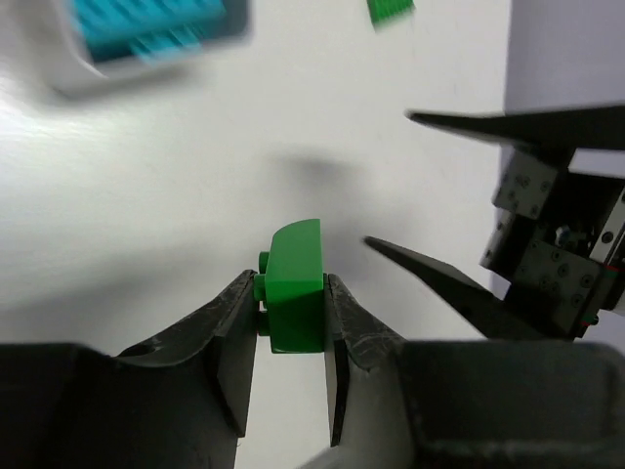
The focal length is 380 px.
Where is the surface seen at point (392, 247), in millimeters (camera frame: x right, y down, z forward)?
(55, 6, 242)

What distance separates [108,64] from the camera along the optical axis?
0.168m

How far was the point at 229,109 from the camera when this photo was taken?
28.4 cm

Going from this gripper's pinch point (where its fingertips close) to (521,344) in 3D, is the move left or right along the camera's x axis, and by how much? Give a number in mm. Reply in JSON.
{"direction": "right", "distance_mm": 25}

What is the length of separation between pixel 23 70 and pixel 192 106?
96 mm

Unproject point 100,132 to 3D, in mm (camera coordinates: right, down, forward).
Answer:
(-123, -63, 228)

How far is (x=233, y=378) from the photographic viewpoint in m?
0.090

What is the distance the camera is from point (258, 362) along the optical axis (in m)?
0.337

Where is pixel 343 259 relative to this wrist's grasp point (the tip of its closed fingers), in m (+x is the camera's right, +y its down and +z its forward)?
(0.044, 0.005, 0.246)

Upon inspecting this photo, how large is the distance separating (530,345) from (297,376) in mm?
363

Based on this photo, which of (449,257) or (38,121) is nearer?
(38,121)

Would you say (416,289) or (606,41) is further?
(606,41)

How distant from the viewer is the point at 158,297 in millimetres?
267

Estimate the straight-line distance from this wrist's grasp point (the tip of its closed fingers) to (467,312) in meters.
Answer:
0.116

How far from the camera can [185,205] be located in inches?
10.66

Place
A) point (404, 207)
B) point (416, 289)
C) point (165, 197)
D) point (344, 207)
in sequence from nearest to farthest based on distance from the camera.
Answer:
1. point (165, 197)
2. point (344, 207)
3. point (404, 207)
4. point (416, 289)

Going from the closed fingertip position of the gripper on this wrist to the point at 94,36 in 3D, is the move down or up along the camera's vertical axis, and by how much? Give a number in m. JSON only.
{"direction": "up", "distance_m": 0.100}

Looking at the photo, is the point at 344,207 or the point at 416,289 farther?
the point at 416,289

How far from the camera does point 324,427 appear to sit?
0.414 m

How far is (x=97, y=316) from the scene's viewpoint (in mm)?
241

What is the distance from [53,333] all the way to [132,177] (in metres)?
0.105

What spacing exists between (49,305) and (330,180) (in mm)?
245

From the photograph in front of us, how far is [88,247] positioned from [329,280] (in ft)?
0.566

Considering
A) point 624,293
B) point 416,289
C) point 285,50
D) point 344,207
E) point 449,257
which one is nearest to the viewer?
point 624,293

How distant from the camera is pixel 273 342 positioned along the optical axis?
0.134 meters

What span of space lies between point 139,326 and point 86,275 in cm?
5.1

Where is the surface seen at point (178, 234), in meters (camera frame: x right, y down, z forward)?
(-0.090, -0.003, 0.270)
